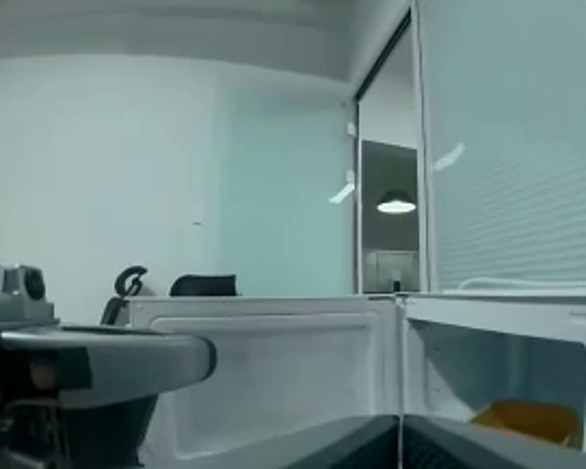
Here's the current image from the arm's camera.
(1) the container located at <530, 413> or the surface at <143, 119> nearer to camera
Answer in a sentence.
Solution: Pretty sure it's the container located at <530, 413>.
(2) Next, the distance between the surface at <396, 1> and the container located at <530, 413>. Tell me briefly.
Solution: Just about 185 cm.
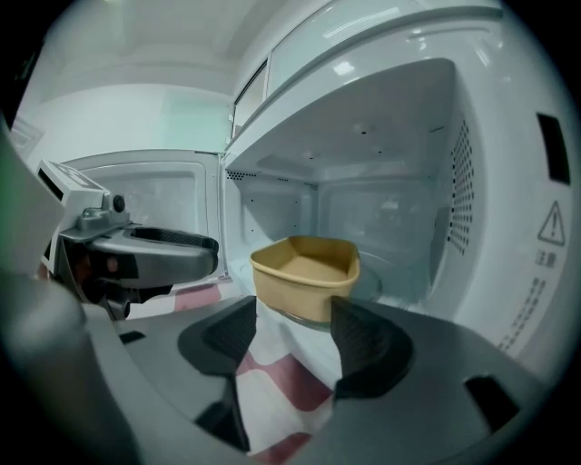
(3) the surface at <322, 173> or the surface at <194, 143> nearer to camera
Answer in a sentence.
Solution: Pretty sure it's the surface at <322, 173>.
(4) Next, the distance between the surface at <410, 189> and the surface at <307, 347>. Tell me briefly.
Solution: Just about 31 cm.
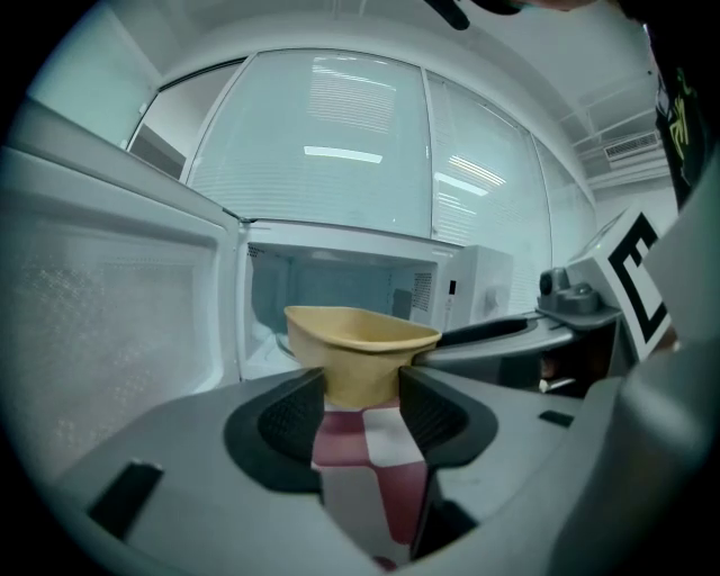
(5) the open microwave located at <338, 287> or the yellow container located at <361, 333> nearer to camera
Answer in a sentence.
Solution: Pretty sure it's the yellow container.
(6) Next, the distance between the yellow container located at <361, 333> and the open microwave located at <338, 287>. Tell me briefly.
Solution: Just about 31 cm.
